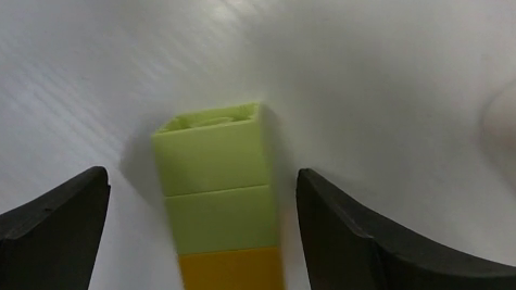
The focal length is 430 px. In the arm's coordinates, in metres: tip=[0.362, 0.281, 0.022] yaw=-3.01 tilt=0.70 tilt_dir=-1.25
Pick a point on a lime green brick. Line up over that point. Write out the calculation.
Lime green brick: at (235, 218)
Where the gripper would land: (200, 177)
Offset right in the image ≈ 0.015 m
Offset up in the image ≈ -0.004 m
Image right, in the arm's axes = (cos(yaw), sin(yaw)) = (cos(-3.01), sin(-3.01)) = (-0.991, -0.131)
Image up, in the arm's axes = (-sin(yaw), cos(yaw)) = (0.131, -0.991)
Move = offset right * image right + offset up * image up = 0.015 * (-0.991, -0.131) + (-0.004) * (0.131, -0.991) = (-0.015, 0.002) m
Goal = tip + move = (0.362, 0.281) + (-0.015, 0.002) = (0.347, 0.283) m
Distance to move = sqrt((-0.015)^2 + 0.002^2) = 0.015 m
Already lined up (within 0.02 m)? 0.015 < 0.02, so yes
